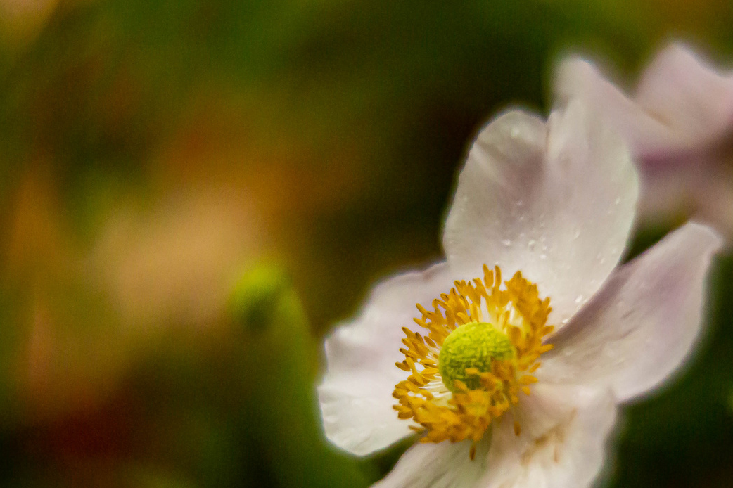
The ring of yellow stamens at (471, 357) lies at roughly 6.5 inches from the camera.
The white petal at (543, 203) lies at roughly 6.9 inches from the camera.
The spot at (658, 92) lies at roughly 7.4 inches from the camera.
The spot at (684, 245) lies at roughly 6.0 inches from the camera.
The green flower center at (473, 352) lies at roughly 6.5 inches from the camera.
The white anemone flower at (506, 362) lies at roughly 6.6 inches from the camera.
